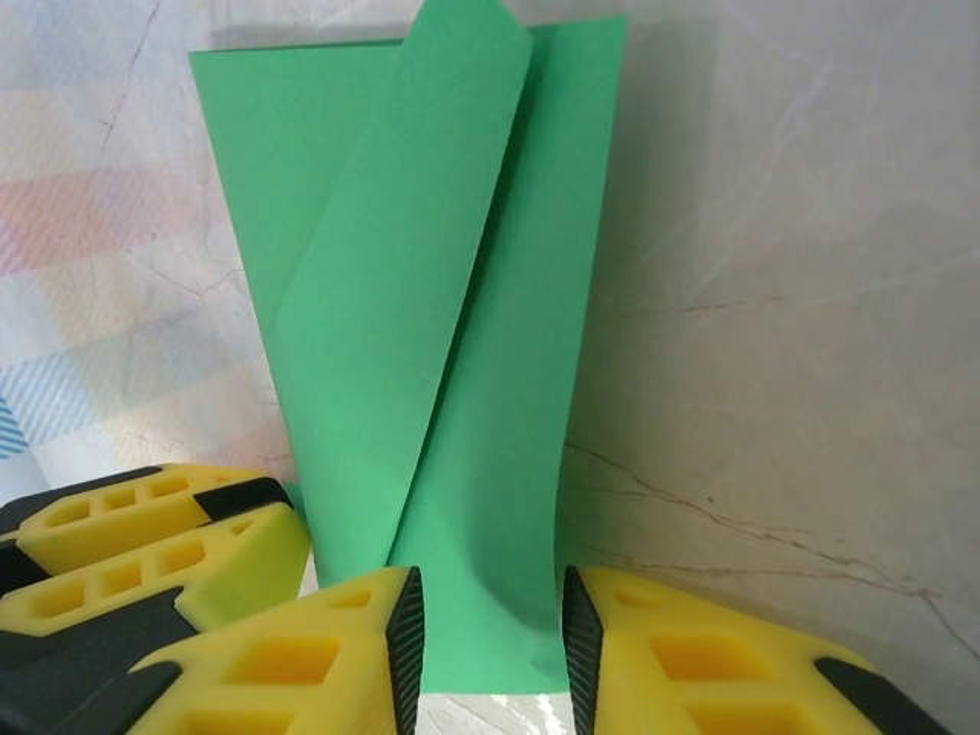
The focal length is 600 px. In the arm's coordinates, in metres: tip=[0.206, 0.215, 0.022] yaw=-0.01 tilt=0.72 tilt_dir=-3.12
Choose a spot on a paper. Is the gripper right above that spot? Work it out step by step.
Paper: pixel (359, 153)
Spot straight below the gripper: (532, 560)
Gap right in the picture ≈ -0.029 m
Gap up in the picture ≈ 0.063 m
Picture right, in the arm's axes = (cos(yaw), sin(yaw)) = (cos(-0.01), sin(-0.01)) = (1.000, -0.010)
Picture up, in the arm's axes = (-sin(yaw), cos(yaw)) = (0.010, 1.000)
Move = gap right * picture right + gap up * picture up = -0.029 * (1.000, -0.010) + 0.063 * (0.010, 1.000) = (-0.028, 0.063) m
Goal = tip + move = (0.206, 0.215) + (-0.028, 0.063) = (0.178, 0.278) m
Length of the move = sqrt((-0.028)^2 + 0.063^2) = 0.069 m
Lined up (within 0.02 m)? 0.069 >= 0.02, so no
